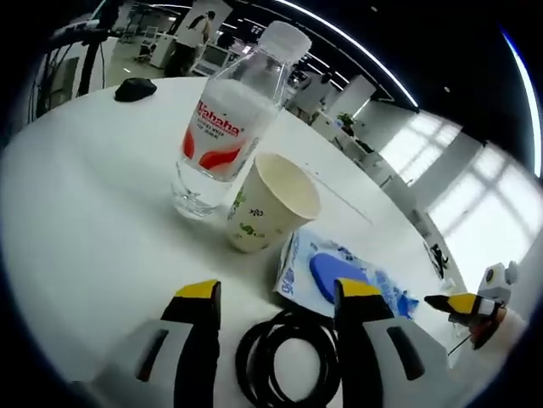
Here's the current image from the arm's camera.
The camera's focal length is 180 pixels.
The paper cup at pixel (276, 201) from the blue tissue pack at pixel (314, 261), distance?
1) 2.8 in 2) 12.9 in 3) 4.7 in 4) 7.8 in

3) 4.7 in

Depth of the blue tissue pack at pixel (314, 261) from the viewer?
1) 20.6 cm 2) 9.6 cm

1) 20.6 cm

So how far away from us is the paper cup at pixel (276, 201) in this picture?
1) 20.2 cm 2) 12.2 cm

2) 12.2 cm

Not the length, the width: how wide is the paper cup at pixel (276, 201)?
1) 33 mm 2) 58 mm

2) 58 mm

